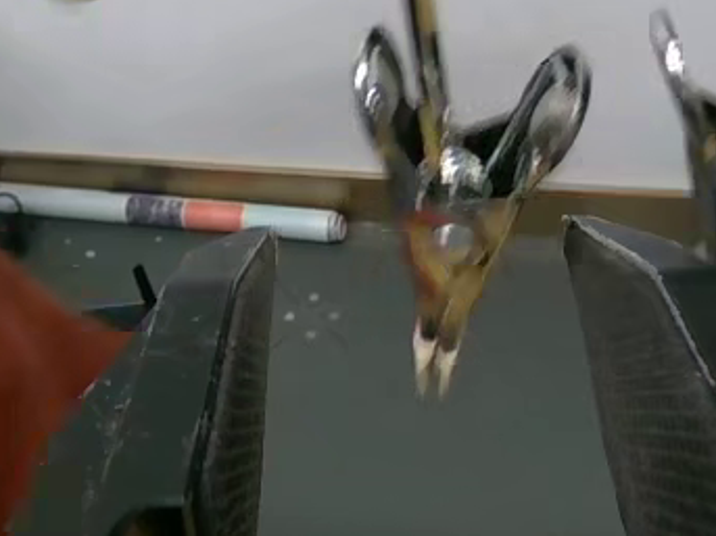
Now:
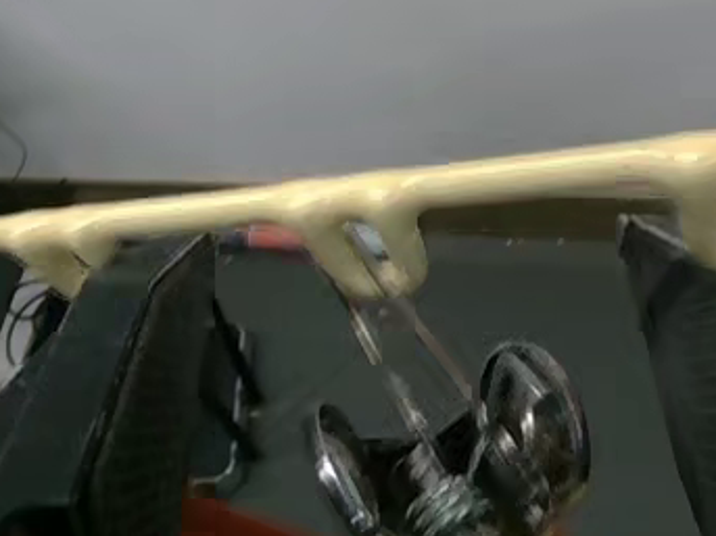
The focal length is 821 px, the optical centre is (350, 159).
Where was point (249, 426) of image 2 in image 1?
hidden
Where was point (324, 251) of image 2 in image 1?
moved
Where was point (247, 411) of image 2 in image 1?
hidden
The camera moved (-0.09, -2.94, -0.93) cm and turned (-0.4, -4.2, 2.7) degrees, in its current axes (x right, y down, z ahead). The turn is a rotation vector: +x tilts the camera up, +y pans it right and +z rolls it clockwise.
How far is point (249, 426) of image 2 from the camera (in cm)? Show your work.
Match in image 1: hidden, so can't triangulate
Depth by eye ~ 99.1 cm
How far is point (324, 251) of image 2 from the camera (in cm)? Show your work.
Match in image 1: it moved, so can't triangulate
Depth by eye ~ 10.4 cm
